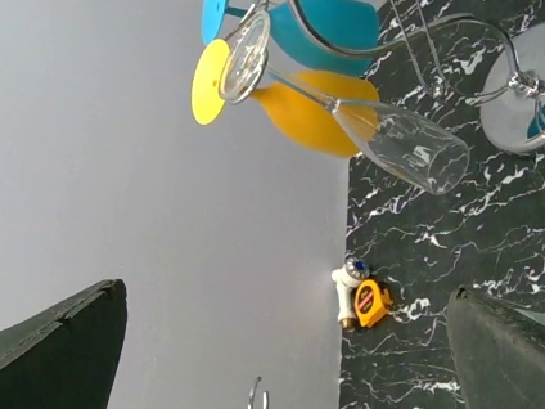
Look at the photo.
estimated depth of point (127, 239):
749mm.
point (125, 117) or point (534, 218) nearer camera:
Point (534, 218).
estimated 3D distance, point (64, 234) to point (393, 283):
435mm.
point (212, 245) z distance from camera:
800mm.
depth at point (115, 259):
735mm.
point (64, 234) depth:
715mm.
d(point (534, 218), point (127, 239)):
500mm.
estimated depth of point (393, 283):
746mm.
